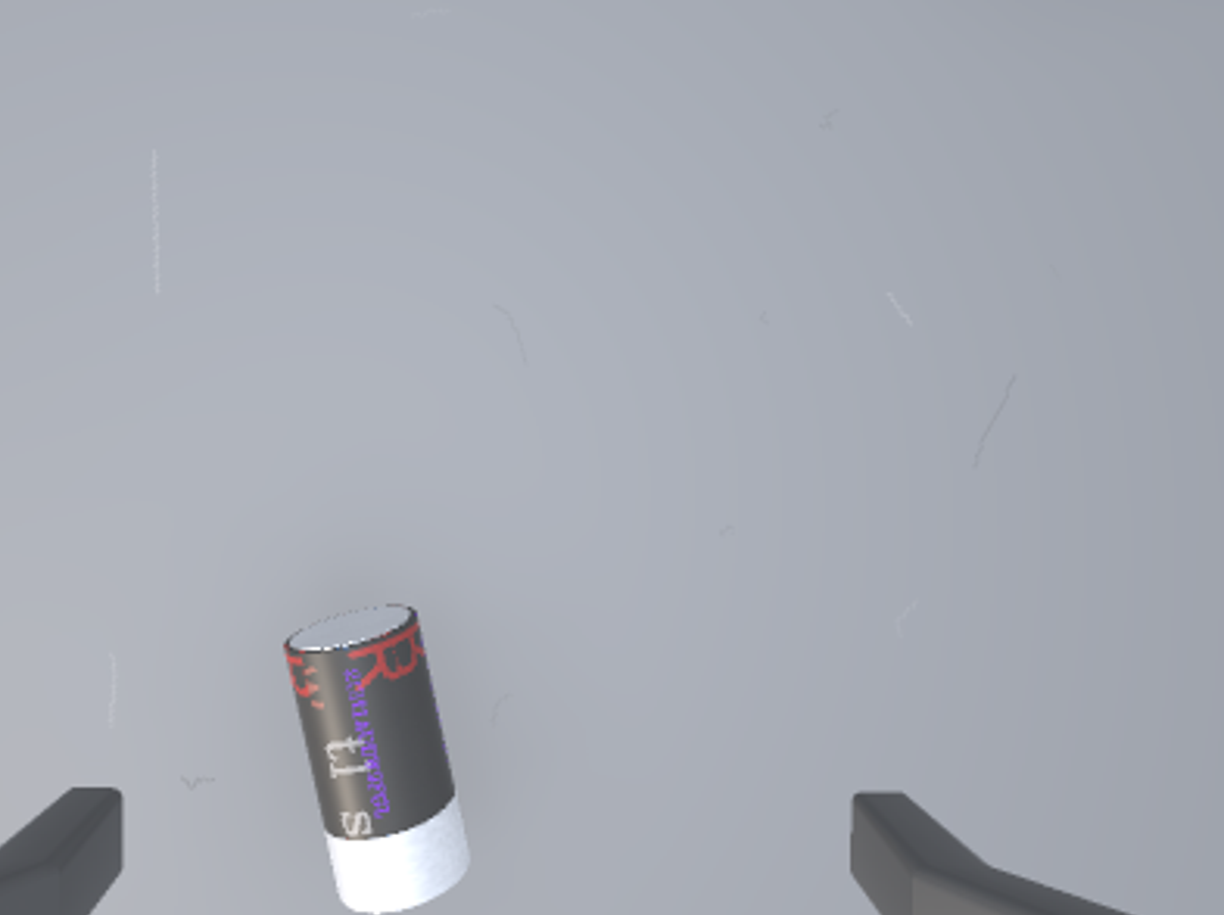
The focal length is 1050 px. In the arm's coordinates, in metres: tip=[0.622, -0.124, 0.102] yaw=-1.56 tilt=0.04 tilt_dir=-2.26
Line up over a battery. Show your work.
Battery: pixel (378, 757)
Spot straight below the gripper: (476, 647)
Gap right in the picture ≈ -0.018 m
Gap up in the picture ≈ -0.013 m
Picture right, in the arm's axes = (cos(yaw), sin(yaw)) = (cos(-1.56), sin(-1.56)) = (0.011, -1.000)
Picture up, in the arm's axes = (-sin(yaw), cos(yaw)) = (1.000, 0.011)
Move = gap right × picture right + gap up × picture up = -0.018 × (0.011, -1.000) + (-0.013) × (1.000, 0.011) = (-0.013, 0.018) m
New position = tip + move = (0.622, -0.124) + (-0.013, 0.018) = (0.609, -0.106) m
Length of the move = √((-0.013)² + 0.018²) = 0.022 m
Lined up to begin with (within 0.02 m)? 0.022 ≥ 0.02, so no
